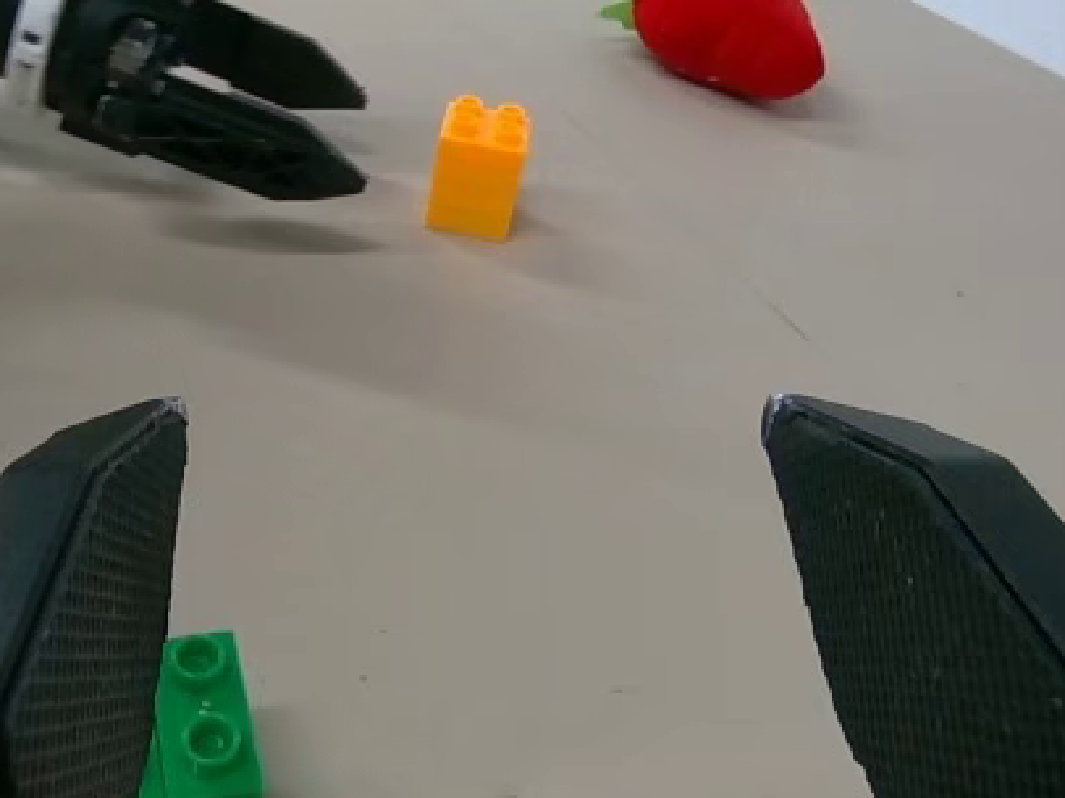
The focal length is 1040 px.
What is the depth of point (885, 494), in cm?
7.9
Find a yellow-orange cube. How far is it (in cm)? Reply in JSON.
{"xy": [481, 143], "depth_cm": 35.0}
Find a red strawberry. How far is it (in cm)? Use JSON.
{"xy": [725, 24], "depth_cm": 48.8}
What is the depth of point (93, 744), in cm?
7.3
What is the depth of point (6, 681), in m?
0.061
